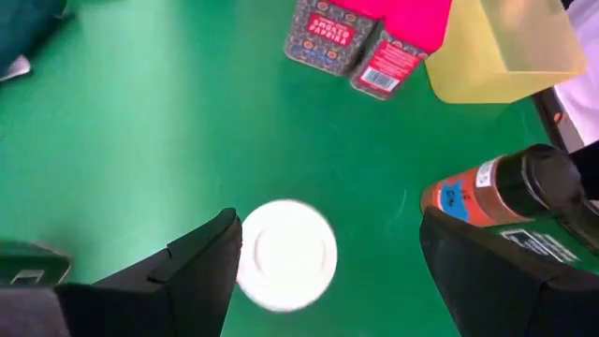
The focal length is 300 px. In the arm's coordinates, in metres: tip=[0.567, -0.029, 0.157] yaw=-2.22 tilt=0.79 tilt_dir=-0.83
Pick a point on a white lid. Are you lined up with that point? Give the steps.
White lid: pixel (287, 261)
Going straight down, the gripper lands at: (316, 237)
Gap right in the image ≈ -0.011 m
Gap up in the image ≈ -0.010 m
Image right, in the arm's axes = (cos(yaw), sin(yaw)) = (cos(-2.22), sin(-2.22)) = (-0.605, -0.797)
Image up, in the arm's axes = (-sin(yaw), cos(yaw)) = (0.797, -0.605)
Move = gap right × image right + gap up × image up = -0.011 × (-0.605, -0.797) + (-0.010) × (0.797, -0.605) = (-0.001, 0.015) m
New position = tip + move = (0.567, -0.029) + (-0.001, 0.015) = (0.566, -0.014) m
Length of the move = √((-0.001)² + 0.015²) = 0.015 m
Lined up (within 0.02 m)? 0.015 < 0.02, so yes
